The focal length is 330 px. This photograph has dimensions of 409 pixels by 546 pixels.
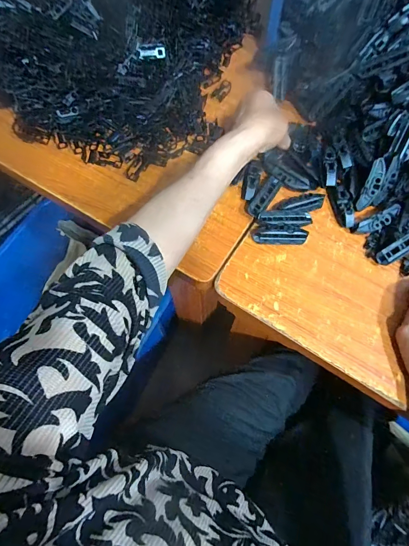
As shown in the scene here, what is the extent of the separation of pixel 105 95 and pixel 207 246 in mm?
288

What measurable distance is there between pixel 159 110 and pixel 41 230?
19.61 inches

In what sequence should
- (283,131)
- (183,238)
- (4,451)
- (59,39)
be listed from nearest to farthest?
(4,451)
(183,238)
(283,131)
(59,39)

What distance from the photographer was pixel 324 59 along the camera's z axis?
0.493m

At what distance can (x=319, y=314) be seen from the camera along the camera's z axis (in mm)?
402

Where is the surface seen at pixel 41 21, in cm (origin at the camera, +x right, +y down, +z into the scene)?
(-25.0, -38.6, 49.9)

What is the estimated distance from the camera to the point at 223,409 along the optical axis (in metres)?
0.526

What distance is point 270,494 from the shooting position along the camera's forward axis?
0.465 metres

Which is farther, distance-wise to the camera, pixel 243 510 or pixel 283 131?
pixel 283 131

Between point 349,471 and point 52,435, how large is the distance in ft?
1.436

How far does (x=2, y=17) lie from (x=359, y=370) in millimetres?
732

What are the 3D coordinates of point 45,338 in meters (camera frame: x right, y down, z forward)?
(-0.107, 0.044, 0.219)

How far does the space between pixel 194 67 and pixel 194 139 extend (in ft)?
0.451

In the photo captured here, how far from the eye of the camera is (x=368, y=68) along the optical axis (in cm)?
46.3

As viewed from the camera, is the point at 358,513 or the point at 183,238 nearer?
the point at 183,238

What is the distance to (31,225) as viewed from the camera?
0.814 meters

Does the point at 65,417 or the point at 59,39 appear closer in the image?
the point at 65,417

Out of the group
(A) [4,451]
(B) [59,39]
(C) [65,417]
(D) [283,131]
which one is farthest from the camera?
(B) [59,39]

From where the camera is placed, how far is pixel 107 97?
0.496 m

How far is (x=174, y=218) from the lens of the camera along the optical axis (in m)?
0.326

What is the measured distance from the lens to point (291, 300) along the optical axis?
0.406 meters

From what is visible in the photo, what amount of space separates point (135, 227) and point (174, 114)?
287 mm

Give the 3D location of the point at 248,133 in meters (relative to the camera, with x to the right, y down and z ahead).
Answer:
(0.051, -0.162, 0.379)
